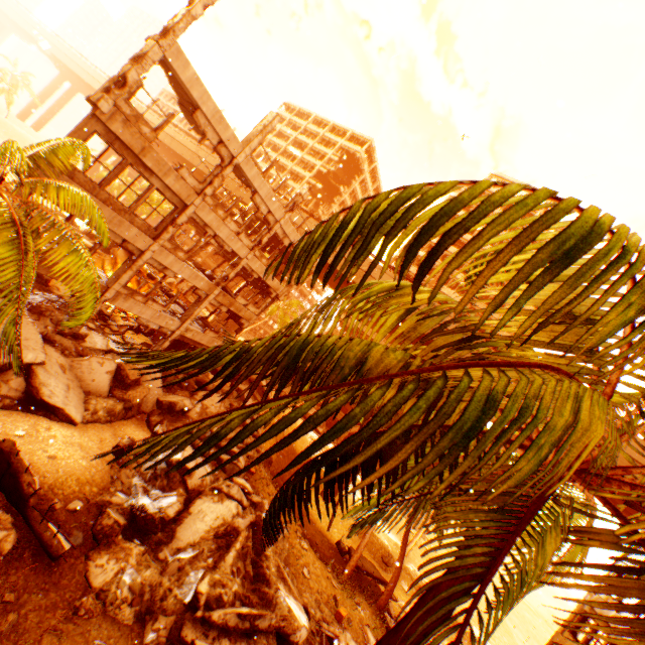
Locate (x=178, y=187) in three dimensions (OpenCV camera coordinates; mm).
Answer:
(-6474, -6066, 14539)

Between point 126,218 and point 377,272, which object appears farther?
point 377,272

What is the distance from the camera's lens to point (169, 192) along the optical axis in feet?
47.6

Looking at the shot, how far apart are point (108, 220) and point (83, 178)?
5.66 feet

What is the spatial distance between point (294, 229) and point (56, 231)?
49.0 ft

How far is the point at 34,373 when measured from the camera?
11.6 metres

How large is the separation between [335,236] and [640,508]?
12.8 feet

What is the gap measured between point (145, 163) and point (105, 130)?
1.65 meters

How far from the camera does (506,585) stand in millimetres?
1836

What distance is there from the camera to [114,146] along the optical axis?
12078 mm

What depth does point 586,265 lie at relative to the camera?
1.72 metres

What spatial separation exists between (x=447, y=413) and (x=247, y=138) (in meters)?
17.6

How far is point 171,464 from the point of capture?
41.9ft

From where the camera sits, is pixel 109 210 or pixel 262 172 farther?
pixel 262 172

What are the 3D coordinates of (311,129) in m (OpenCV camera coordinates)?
(-2.09, -38.11, 63.69)

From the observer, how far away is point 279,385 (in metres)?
3.21

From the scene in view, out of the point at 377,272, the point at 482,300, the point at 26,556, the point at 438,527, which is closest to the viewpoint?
the point at 438,527

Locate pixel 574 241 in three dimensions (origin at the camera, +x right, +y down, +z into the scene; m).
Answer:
(1.33, -0.43, 1.70)

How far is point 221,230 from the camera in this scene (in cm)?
1747

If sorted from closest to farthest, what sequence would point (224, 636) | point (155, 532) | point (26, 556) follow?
point (26, 556) < point (224, 636) < point (155, 532)

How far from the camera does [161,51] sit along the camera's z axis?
11.3 metres

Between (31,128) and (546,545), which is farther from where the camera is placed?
(31,128)

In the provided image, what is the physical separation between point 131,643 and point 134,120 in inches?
644
